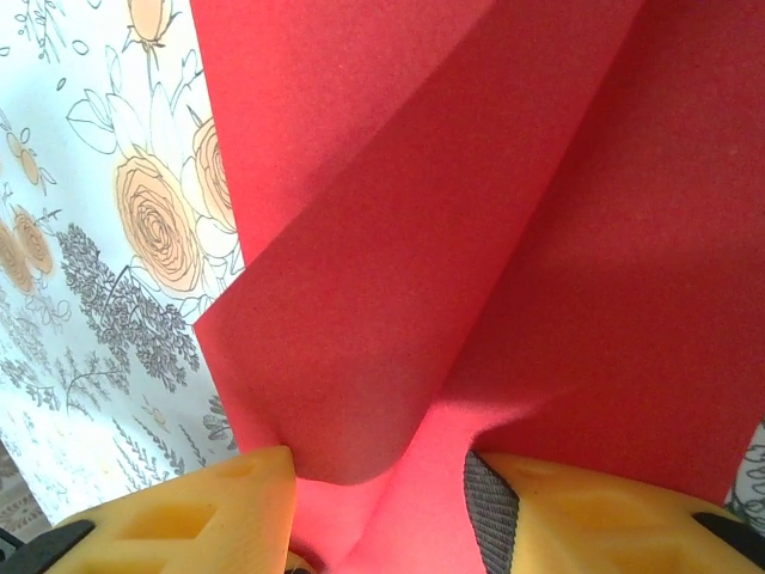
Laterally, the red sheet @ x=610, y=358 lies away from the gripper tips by 3.1 cm to the right.
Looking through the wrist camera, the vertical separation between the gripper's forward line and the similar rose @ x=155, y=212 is 3.7 cm up.
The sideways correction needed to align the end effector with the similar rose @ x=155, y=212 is 6.3 cm to the left.
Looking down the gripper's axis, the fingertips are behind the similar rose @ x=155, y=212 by 5.3 cm.
